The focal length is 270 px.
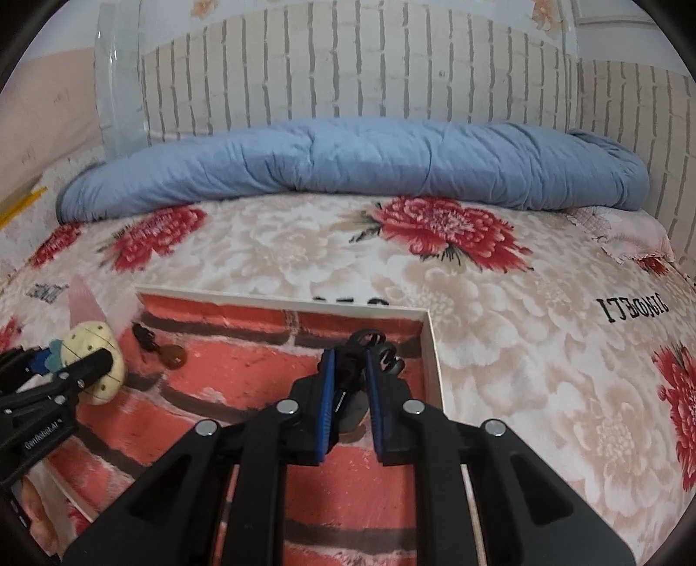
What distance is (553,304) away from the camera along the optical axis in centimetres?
25.8

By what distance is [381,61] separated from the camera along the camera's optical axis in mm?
659

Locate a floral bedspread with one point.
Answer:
[500,314]

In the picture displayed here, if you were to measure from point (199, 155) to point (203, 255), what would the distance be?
1.102 ft

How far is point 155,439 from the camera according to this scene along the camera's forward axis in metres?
0.143

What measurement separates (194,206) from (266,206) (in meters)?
0.194

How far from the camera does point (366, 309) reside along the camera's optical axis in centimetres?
22.6

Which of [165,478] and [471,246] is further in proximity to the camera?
[471,246]

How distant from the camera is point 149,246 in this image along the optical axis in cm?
39.1

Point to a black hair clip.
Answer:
(385,351)

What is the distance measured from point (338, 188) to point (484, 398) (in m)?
0.463

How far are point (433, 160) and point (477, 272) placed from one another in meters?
0.294

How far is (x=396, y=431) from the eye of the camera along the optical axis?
6.8 cm

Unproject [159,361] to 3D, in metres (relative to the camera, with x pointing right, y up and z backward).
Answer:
(-0.181, -0.072, -0.202)

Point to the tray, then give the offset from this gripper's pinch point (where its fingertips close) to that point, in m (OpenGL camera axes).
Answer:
[431, 344], offset (0.062, -0.009, -0.067)

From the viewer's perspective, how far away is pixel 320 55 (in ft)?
2.130

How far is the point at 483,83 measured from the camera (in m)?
0.664

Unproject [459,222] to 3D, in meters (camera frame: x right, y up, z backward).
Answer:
(0.192, 0.110, -0.430)

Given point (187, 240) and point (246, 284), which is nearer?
point (246, 284)

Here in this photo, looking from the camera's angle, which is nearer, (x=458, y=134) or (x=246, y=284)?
(x=246, y=284)
